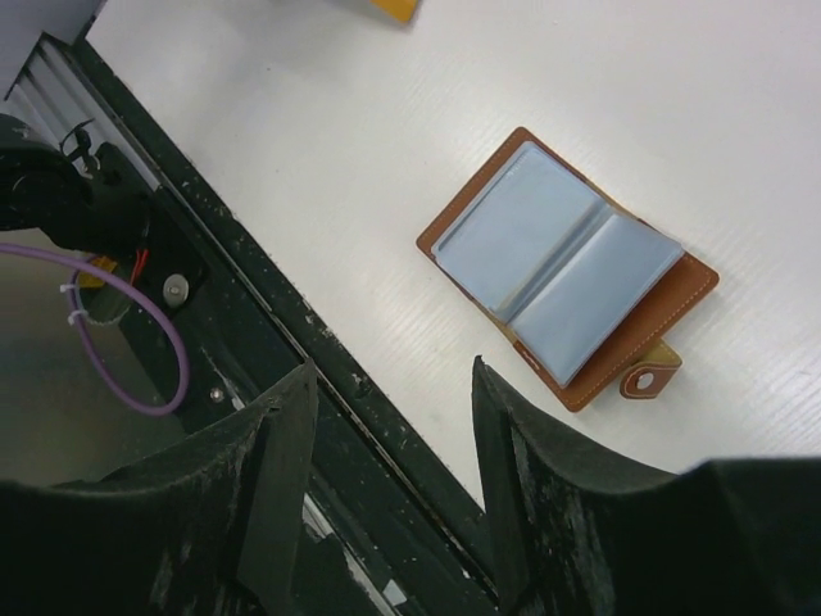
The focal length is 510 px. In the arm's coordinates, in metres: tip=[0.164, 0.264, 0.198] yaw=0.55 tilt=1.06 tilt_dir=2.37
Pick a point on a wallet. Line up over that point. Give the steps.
Wallet: pixel (583, 285)
Spot straight below the gripper: (524, 377)
Offset right in the image: about 0.041 m
Offset up in the image: about 0.051 m
Image right, in the arm's axes = (cos(yaw), sin(yaw)) = (cos(0.55), sin(0.55)) = (0.853, 0.523)
Image up, in the arm's axes = (-sin(yaw), cos(yaw)) = (-0.523, 0.853)
Move = offset right * image right + offset up * image up = 0.041 * (0.853, 0.523) + 0.051 * (-0.523, 0.853) = (0.008, 0.065) m
Target = tip + move = (0.164, 0.264) + (0.008, 0.065) = (0.172, 0.329) m
Distance to move = sqrt(0.008^2 + 0.065^2) = 0.065 m
Lined up before the move (within 0.02 m)? 0.065 >= 0.02, so no
